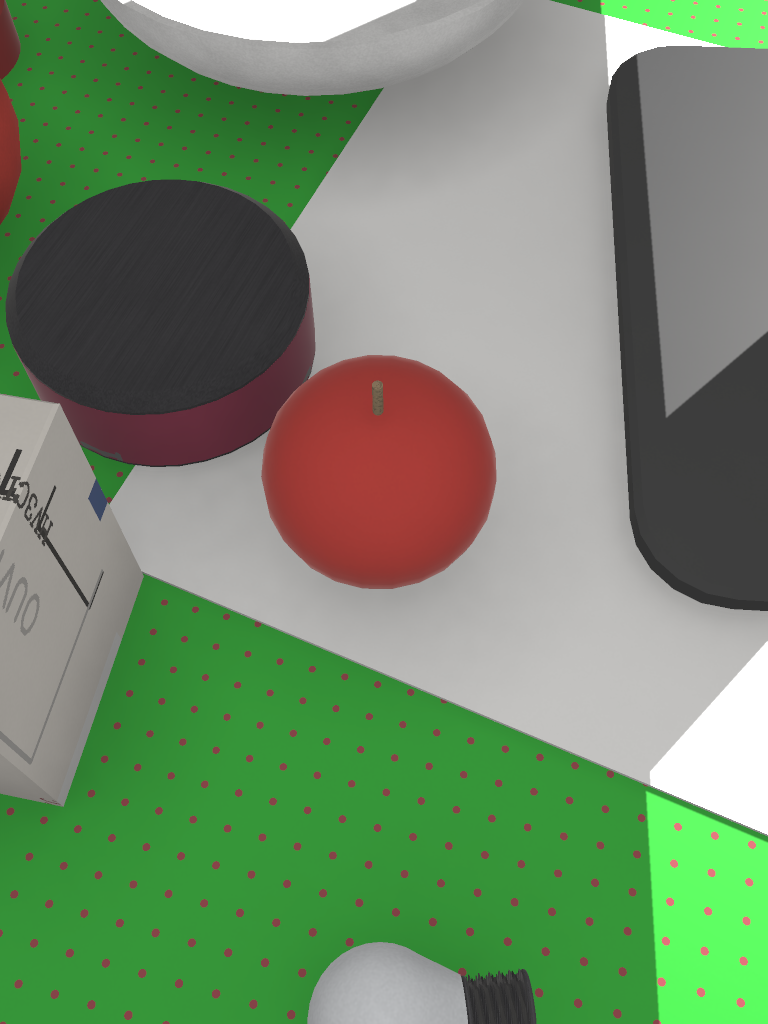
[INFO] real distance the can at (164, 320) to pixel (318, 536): 8.1 cm
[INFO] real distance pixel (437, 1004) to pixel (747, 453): 16.7 cm
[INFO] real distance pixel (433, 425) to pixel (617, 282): 11.8 cm
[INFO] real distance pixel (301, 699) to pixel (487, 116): 22.4 cm
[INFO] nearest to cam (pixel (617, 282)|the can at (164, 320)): The can at (164, 320)
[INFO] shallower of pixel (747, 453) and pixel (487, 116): Pixel (747, 453)
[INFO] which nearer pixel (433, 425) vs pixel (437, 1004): Pixel (437, 1004)
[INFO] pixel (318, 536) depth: 24.2 cm
